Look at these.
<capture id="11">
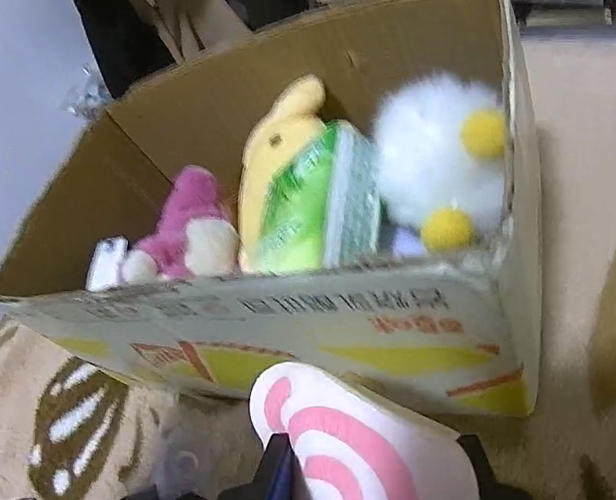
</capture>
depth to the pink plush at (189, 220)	0.26 metres
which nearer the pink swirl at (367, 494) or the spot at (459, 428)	the pink swirl at (367, 494)
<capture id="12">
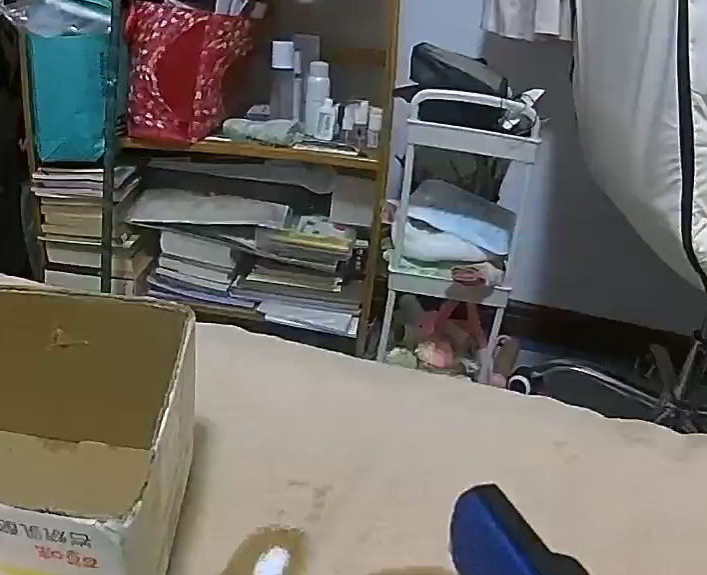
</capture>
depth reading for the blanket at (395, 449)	0.41 metres
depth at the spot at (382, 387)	0.47 metres
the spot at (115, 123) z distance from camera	0.99 metres
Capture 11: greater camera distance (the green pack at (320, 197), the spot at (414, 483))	the green pack at (320, 197)
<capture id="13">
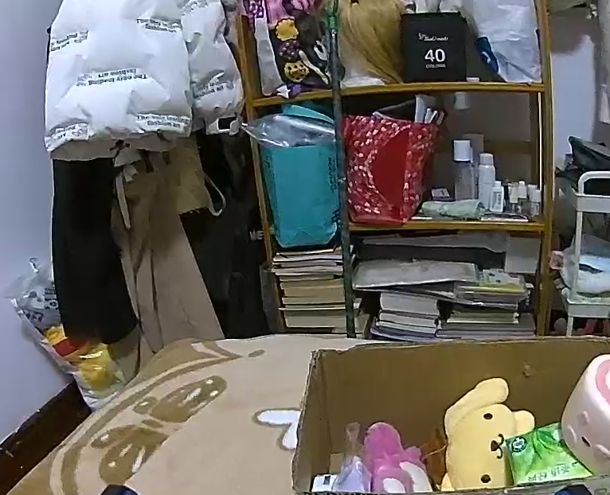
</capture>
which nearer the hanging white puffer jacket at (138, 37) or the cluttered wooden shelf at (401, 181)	the hanging white puffer jacket
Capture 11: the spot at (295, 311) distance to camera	0.13 metres
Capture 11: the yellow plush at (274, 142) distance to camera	0.23 metres
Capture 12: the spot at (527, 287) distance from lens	1.39 metres
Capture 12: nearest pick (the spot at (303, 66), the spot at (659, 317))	the spot at (303, 66)
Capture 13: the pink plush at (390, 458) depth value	0.32 metres
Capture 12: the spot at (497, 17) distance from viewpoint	1.02 metres
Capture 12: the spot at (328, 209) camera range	1.16 metres
